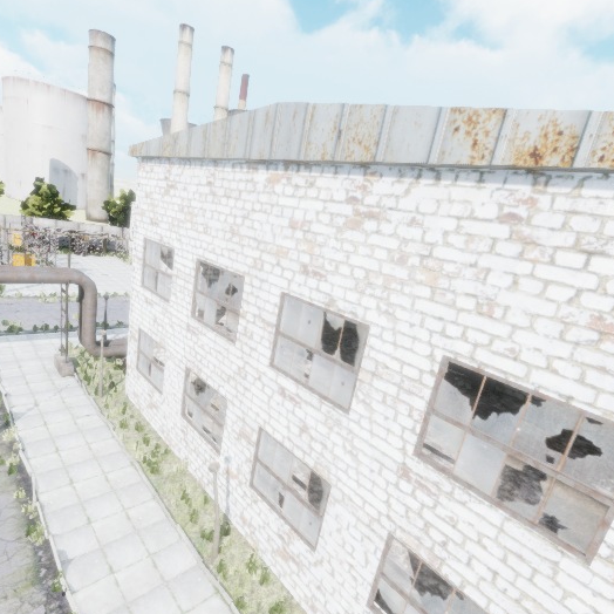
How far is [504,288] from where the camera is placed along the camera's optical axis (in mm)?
6049

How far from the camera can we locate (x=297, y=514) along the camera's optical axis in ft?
39.7

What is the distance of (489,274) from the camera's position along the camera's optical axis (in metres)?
6.21

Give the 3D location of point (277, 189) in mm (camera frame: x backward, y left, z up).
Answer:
(-9758, 781, 2983)

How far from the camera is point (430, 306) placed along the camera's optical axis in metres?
6.91

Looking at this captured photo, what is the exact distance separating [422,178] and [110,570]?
12.1m

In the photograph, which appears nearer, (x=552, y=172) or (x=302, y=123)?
(x=552, y=172)

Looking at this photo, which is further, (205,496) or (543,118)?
(205,496)

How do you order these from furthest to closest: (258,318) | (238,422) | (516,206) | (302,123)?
(238,422) → (258,318) → (302,123) → (516,206)

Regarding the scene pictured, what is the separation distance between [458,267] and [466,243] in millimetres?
419

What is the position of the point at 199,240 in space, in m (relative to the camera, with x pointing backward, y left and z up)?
(-12.54, 3.60, 2.18)

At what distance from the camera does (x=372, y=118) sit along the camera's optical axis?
736cm

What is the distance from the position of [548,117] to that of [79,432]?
56.9ft

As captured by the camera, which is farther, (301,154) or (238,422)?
(238,422)

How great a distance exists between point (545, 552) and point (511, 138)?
6.22m

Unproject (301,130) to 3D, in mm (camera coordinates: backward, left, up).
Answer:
(-8672, 136, 3932)

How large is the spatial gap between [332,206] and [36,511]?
12.3 m

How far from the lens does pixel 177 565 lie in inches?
390

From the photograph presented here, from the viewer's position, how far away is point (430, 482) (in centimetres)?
694

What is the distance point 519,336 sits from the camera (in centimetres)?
590

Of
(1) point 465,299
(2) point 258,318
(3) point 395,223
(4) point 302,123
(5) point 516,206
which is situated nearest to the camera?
(5) point 516,206

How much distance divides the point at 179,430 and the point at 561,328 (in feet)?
42.6

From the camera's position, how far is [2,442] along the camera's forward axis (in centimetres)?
1326
